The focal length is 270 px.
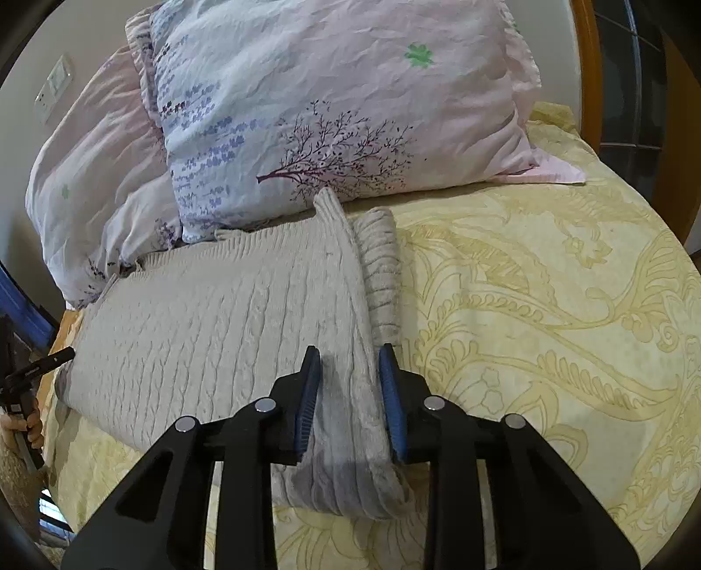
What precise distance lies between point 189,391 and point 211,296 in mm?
81

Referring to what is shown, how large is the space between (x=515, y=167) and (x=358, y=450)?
269 millimetres

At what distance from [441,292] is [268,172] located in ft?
0.583

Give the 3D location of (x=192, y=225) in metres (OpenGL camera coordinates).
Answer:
(-0.184, 0.070, -0.271)

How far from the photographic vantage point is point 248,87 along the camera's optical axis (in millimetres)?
173

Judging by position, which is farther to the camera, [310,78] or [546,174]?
[546,174]

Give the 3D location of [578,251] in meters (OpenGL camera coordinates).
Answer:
(0.173, 0.025, -0.148)

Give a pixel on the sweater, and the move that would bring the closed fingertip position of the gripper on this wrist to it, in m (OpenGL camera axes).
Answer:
[197, 316], offset (-0.118, 0.013, -0.053)

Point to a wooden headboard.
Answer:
(587,66)

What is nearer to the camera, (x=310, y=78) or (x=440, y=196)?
(x=310, y=78)

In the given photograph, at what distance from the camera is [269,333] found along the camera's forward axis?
15.3 centimetres

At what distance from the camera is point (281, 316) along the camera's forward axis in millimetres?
159

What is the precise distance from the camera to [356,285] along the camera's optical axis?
151 millimetres

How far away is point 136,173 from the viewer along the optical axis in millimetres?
257

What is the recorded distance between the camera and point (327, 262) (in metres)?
0.176

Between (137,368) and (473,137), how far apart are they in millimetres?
336

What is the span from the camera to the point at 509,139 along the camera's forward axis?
0.651 ft

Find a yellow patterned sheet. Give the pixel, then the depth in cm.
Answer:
(548, 329), 12.5 cm

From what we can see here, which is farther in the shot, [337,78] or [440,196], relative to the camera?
[440,196]

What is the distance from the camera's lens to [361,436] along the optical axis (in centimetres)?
9.6
